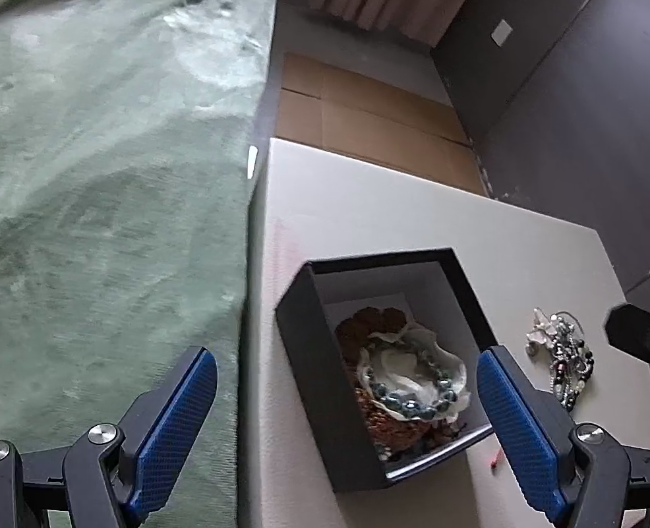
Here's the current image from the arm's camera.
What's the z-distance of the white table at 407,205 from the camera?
In camera coordinates, the white table at 407,205 has a depth of 340 mm.
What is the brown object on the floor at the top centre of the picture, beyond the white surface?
It appears to be a flat piece of cardboard or a closed cardboard box.
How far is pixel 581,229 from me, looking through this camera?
From the lens, pixel 581,229 is about 441 mm away.
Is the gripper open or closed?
The gripper is open, with its two blue-padded fingers held wide apart.
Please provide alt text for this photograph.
A robotic gripper is positioned above an open black box of jewellery on a white surface beside a green-covered bed.
